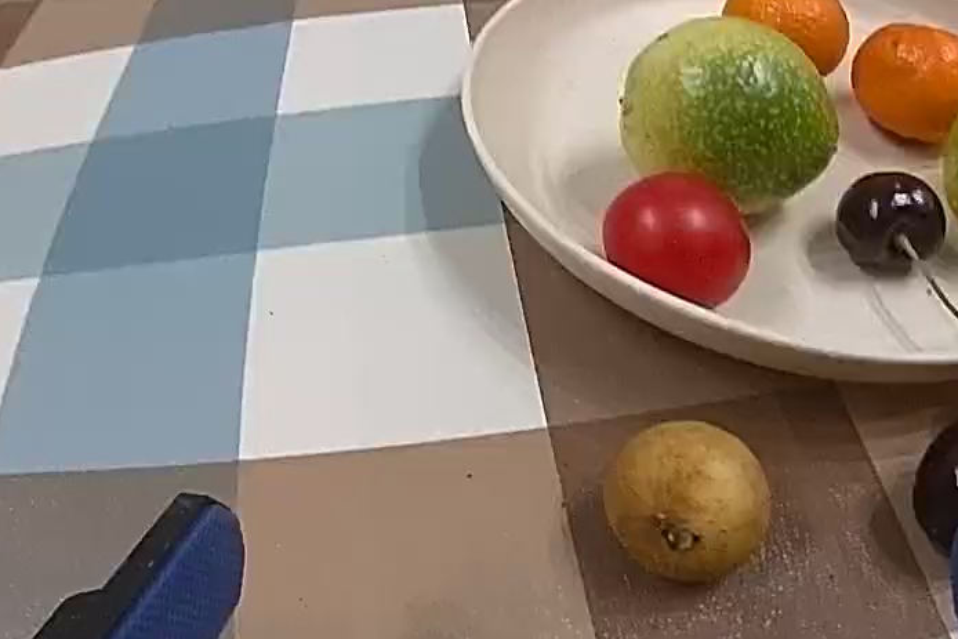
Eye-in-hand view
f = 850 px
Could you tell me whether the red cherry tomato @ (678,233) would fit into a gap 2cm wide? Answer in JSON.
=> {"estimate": false}
